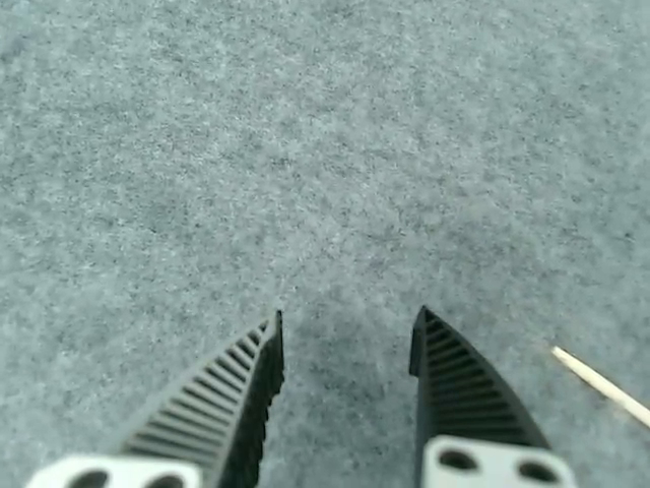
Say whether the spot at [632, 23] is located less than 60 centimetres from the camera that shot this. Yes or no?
yes
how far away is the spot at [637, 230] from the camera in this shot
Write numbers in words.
twenty-one centimetres
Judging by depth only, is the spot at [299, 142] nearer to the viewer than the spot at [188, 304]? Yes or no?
no
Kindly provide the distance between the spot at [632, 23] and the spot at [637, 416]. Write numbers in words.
twenty-one centimetres
